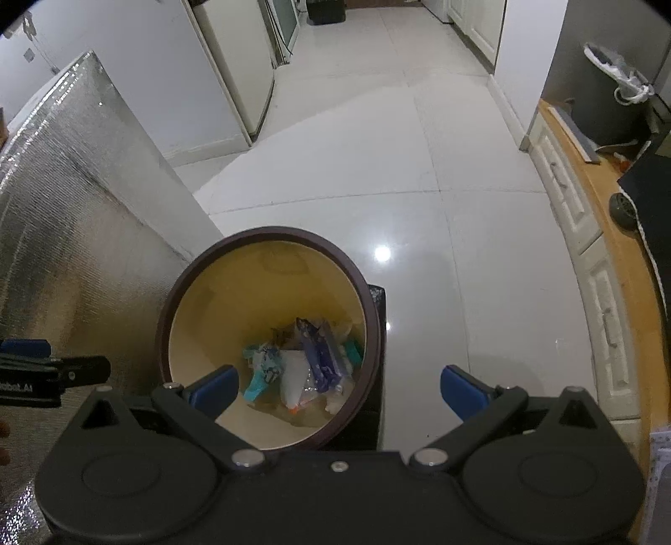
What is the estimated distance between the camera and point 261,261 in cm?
37.7

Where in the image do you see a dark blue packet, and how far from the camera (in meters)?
(319, 356), 0.453 meters

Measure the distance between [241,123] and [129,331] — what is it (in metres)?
0.942

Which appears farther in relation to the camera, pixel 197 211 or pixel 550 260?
pixel 550 260

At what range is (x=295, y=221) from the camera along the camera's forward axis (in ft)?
3.115

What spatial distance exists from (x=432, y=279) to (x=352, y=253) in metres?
0.239

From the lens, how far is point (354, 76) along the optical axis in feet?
4.020

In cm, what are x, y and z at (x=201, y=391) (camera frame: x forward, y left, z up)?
(9.6, 4.9, -3.4)

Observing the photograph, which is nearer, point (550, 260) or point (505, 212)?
point (550, 260)

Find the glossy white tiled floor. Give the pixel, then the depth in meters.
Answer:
[420, 218], 0.900 meters

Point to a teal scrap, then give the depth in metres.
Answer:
(258,376), 0.438 metres

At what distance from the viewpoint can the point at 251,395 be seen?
0.431 meters

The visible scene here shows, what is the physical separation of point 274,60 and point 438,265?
136.4cm

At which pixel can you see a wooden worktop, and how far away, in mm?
(608, 235), 561 mm

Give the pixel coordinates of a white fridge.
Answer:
[239, 71]

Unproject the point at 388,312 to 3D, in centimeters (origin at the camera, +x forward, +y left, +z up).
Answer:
(81.2, -11.9, -5.5)

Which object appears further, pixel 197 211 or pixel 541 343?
pixel 541 343

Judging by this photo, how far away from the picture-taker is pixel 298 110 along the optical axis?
1163mm

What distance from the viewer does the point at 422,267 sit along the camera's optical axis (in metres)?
0.843

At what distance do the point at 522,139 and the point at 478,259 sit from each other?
555 mm

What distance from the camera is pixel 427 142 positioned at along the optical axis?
1010mm

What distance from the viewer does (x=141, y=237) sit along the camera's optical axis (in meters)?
0.390
